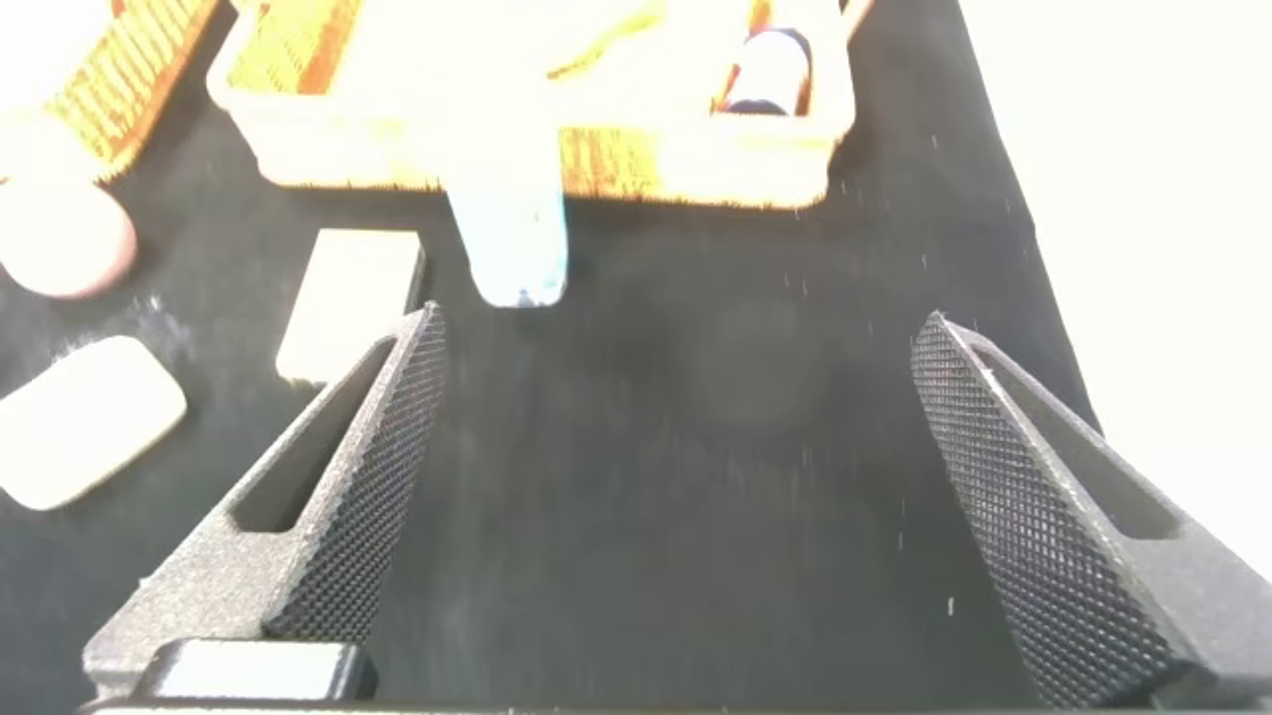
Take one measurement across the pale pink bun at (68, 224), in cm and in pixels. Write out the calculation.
Physical size: about 6.7 cm
Opposite edges: (68, 183), (68, 296)
Size in pixels = 296 - 183 = 113 px
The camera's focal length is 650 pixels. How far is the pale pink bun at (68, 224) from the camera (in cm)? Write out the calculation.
Distance from the camera = focal length * physical size / size in pixels = 650 * 6.7 / 113 = 38.5 cm
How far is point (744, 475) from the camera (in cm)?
34.5
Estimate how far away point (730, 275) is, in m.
0.41
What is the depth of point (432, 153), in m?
0.42
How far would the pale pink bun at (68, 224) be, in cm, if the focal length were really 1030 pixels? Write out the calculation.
Distance from the camera = focal length * physical size / size in pixels = 1030 * 6.7 / 113 = 61.1 cm
